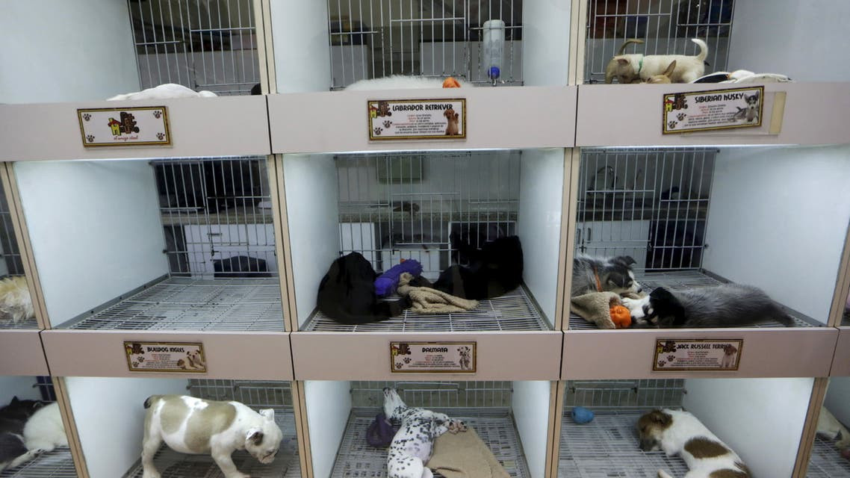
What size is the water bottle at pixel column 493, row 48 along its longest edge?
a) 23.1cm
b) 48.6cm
a
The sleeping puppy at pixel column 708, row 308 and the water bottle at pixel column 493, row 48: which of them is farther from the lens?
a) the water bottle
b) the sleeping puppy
a
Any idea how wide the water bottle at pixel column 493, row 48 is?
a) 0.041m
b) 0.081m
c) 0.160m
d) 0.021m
b
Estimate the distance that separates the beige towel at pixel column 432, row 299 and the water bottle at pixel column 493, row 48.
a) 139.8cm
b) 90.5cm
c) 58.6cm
b
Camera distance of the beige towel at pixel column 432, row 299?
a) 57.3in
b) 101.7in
a
